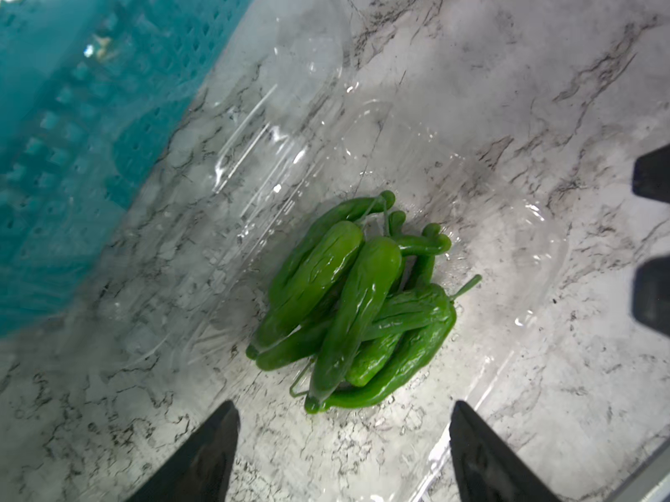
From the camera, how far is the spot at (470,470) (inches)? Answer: 3.1 in
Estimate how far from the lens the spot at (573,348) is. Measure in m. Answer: 0.182 m
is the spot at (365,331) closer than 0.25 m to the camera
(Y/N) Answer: Y
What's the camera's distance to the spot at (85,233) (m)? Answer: 0.155 m
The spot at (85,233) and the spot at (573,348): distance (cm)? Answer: 30.2 cm
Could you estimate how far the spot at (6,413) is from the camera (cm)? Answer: 17.2 cm
